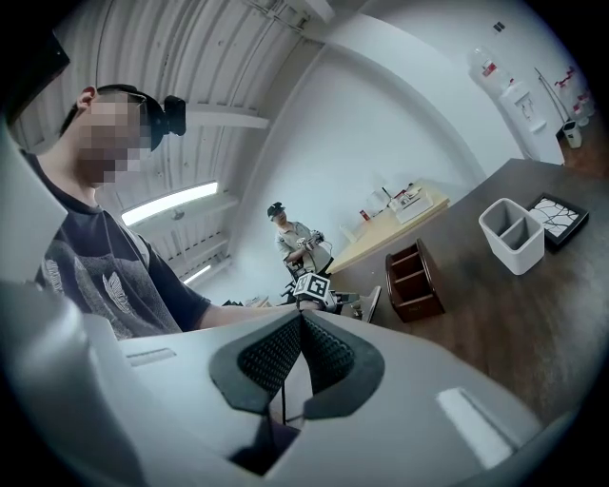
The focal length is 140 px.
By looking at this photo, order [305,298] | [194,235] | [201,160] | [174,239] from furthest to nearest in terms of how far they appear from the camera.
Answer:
[194,235]
[174,239]
[201,160]
[305,298]

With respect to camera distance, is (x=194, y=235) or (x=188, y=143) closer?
(x=188, y=143)

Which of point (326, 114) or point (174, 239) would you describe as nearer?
point (326, 114)

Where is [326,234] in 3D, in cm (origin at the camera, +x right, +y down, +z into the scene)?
(36.4, -10.5, 216.3)

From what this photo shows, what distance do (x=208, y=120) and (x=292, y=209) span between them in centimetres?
163.8

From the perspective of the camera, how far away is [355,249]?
1.101 m

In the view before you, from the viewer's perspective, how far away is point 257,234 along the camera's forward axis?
310.2cm

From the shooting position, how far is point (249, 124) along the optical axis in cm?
147.2

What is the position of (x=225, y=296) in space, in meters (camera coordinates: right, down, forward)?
(-2.607, 1.846, 4.332)

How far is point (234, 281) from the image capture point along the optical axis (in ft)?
15.621

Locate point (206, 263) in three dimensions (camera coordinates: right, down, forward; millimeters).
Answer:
(-3132, 740, 4188)

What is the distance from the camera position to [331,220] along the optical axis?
201.2 cm

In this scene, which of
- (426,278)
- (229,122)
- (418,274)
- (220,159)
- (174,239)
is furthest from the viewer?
(174,239)

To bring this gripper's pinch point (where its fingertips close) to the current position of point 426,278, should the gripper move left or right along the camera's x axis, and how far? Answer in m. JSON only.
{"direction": "right", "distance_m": 0.254}

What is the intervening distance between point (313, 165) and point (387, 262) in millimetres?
1767

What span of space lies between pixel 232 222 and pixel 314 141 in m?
2.626

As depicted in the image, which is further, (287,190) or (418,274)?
(287,190)

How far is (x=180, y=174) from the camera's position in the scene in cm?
157.1

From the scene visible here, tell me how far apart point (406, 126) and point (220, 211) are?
3649 millimetres

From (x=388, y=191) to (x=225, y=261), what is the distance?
16.070ft

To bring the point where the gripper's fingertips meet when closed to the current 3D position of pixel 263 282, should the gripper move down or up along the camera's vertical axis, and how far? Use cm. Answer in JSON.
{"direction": "down", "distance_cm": 114.5}

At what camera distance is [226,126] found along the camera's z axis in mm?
1538

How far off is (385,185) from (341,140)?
0.736 m

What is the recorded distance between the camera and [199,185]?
1.418 meters

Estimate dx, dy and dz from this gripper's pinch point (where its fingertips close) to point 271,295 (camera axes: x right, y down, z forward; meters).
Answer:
(-0.938, 1.588, 4.069)

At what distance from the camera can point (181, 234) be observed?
2.445 meters

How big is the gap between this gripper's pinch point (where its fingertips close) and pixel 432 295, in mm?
284
